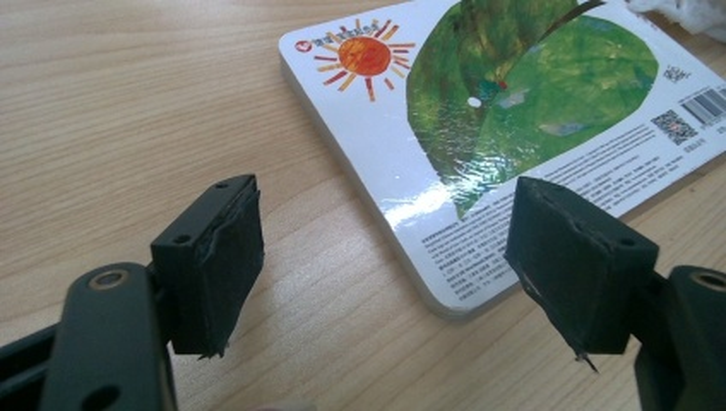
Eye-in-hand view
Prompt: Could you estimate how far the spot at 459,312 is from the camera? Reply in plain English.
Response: Its depth is about 11.1 cm.

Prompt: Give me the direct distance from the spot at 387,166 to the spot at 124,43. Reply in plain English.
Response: They're about 12.3 cm apart.

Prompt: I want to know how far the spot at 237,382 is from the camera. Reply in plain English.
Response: That's 10.2 cm.

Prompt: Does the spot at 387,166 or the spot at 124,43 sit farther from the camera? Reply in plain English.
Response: The spot at 124,43 is deeper.

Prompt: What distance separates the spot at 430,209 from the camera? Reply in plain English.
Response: Approximately 12.2 cm.

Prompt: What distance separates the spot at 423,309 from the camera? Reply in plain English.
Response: The spot at 423,309 sits about 11.8 cm away.

